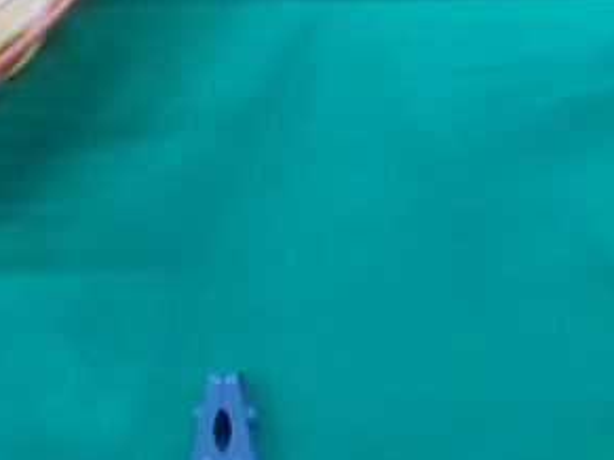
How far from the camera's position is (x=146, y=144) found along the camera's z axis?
263 mm

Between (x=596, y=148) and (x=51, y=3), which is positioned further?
(x=596, y=148)

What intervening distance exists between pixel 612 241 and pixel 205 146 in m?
0.111

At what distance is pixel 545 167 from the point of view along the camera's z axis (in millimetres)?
260

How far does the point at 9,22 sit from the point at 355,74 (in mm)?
92

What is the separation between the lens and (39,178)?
26.3cm

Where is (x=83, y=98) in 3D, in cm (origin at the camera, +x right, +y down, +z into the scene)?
(-6.2, -3.7, 26.4)

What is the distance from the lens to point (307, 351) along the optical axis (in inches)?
10.24

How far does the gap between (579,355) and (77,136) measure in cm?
14.8

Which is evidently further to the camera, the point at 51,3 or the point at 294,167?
the point at 294,167

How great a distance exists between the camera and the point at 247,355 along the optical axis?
26.1 cm

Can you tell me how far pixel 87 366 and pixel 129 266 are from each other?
0.100 ft

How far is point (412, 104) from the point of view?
0.261m

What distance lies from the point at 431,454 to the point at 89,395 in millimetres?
95

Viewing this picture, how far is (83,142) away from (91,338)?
0.181 feet

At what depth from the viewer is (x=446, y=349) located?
259 millimetres

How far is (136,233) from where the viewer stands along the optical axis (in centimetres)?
26.2

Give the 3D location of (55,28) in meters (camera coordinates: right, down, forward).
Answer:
(-0.070, -0.056, 0.264)

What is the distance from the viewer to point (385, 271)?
260 mm

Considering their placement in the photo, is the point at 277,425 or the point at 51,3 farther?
the point at 277,425

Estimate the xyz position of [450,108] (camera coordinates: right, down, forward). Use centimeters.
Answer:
(3.8, -3.2, 26.1)
